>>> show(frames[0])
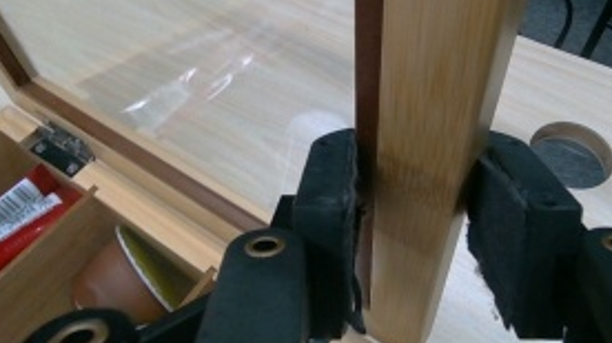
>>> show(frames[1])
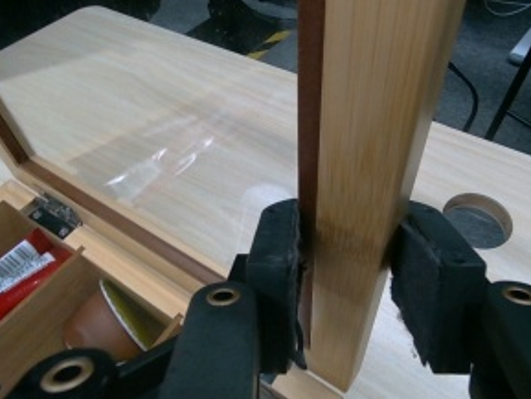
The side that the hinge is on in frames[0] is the left.
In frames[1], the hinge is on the left.
